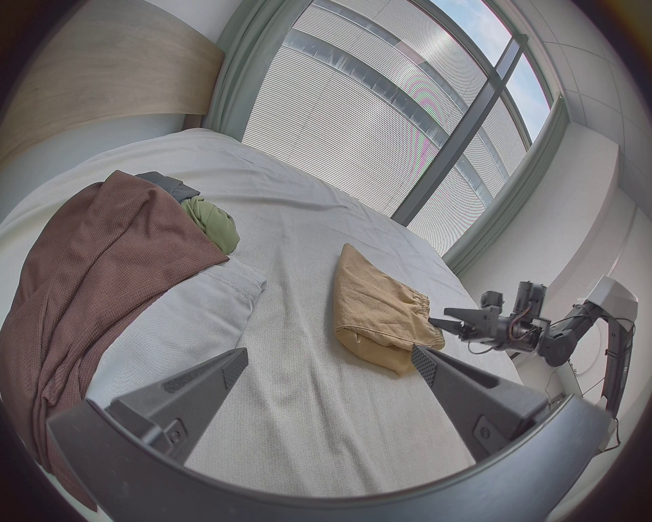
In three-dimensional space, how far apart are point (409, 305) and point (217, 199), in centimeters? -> My estimate is 49.6 centimeters.
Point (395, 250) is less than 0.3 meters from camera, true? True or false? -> false
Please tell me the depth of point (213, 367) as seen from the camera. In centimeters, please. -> Depth: 6.3 centimeters.
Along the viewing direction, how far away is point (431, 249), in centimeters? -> It's roughly 132.1 centimeters from the lens.
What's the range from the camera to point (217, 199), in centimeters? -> It's about 35.1 centimeters away.
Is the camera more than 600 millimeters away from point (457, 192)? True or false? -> true
